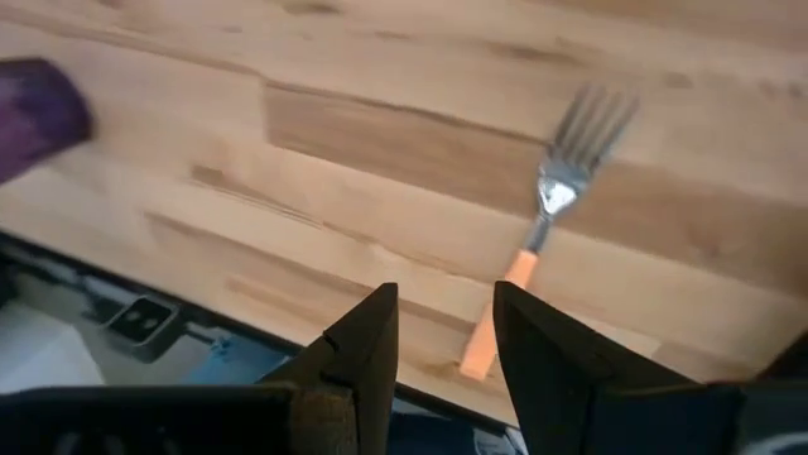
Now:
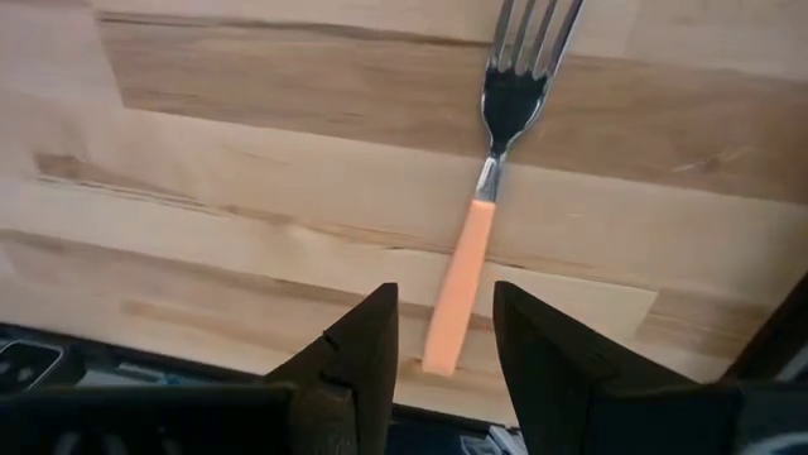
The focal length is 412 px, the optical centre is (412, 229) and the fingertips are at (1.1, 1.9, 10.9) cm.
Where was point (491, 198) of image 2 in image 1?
[535, 250]
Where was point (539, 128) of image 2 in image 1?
[581, 206]
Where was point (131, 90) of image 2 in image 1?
[276, 133]
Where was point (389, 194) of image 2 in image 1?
[455, 234]
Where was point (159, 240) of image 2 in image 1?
[268, 239]
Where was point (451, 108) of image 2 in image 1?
[513, 181]
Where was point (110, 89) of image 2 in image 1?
[259, 130]
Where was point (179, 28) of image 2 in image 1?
[322, 98]
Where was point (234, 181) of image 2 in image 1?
[337, 206]
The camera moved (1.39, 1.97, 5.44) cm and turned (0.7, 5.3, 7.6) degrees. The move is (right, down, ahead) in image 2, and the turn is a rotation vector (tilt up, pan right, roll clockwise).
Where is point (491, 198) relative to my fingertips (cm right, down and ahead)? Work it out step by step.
Same point in image 1: (535, 250)
Lens distortion: small
Corrected for the turn = (535, 250) rotated by (-0.7, -5.3, -7.6) degrees = (497, 241)
Disparity in y = 241 - 198 = 43 px
Pixels from centre = 241 - 229 = 12 px
Depth = (focal length · move down - pixels from centre · move ahead) / disparity = (412 · 1.97 - 12 · 5.44) / 43 = (811.64 - 65.28) / 43 = 746.36 / 43 = 17.4 cm
Right of the camera = (x - centre x) · depth / focal length = (491 - 412) · 17.4 / 412 = 3.3 cm
Down from the camera = (y - centre y) · depth / focal length = (198 - 229) · 17.4 / 412 = -1.3 cm
Offset = (right, down, depth) - fingertips = (3.3, -1.3, 17.4) - (1.1, 1.9, 10.9) = (2.2, -3.2, 6.5) cm
Would closing now pinch that exact spot? no
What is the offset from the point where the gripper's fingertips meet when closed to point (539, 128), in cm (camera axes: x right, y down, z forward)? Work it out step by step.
Same point in image 1: (581, 206)
Lens distortion: small
Corrected for the turn = (581, 206) rotated by (-0.7, -5.3, -7.6) degrees = (534, 193)
Disparity in y = 193 - 128 = 65 px
Pixels from centre = 193 - 229 = -36 px
Depth = (focal length · move down - pixels from centre · move ahead) / disparity = (412 · 1.97 - (-36) · 5.44) / 65 = (811.64 - (-195.84)) / 65 = 1007.48 / 65 = 15.5 cm
Right of the camera = (x - centre x) · depth / focal length = (539 - 412) · 15.5 / 412 = 4.8 cm
Down from the camera = (y - centre y) · depth / focal length = (128 - 229) · 15.5 / 412 = -3.8 cm
Offset = (right, down, depth) - fingertips = (4.8, -3.8, 15.5) - (1.1, 1.9, 10.9) = (3.7, -5.7, 4.6) cm
Would closing now pinch that exact spot? no
